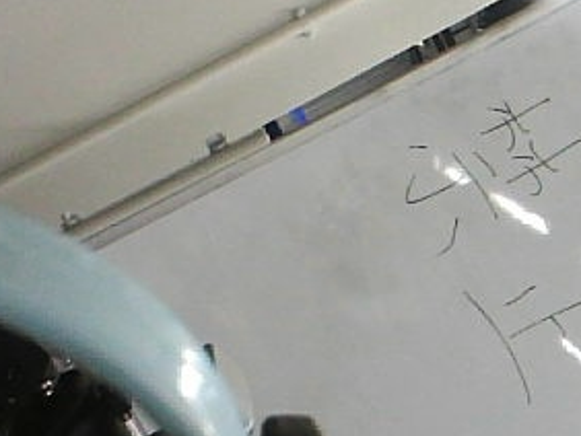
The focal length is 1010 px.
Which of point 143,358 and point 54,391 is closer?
point 143,358

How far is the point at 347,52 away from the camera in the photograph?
4.765ft

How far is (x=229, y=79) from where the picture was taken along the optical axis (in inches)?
56.89

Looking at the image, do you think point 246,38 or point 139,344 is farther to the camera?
point 246,38

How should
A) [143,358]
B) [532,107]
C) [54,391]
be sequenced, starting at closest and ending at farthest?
[143,358], [54,391], [532,107]

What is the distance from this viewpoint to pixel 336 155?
1.161m

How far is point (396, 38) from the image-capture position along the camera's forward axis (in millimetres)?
1454

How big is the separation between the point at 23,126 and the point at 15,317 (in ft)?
4.624

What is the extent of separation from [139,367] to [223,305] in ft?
3.623

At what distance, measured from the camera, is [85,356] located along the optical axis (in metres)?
0.084

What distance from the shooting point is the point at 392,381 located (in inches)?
47.54

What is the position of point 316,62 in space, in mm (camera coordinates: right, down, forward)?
(37, -221, 1451)

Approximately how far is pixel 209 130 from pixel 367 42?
0.258 metres

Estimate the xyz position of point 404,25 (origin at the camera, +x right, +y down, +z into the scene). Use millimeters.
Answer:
(161, -272, 1451)

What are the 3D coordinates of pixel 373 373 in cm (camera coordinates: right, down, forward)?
(9.9, 18.5, 120.5)

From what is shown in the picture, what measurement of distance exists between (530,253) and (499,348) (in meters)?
0.118

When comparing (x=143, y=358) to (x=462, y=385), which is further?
(x=462, y=385)

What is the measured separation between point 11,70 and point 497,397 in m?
0.789

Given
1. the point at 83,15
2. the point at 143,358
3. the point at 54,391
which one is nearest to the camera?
the point at 143,358

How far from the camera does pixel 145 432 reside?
0.414 metres

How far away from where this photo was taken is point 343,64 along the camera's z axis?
145.6cm

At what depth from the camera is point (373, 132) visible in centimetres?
115.9

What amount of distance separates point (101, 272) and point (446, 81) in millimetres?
1092
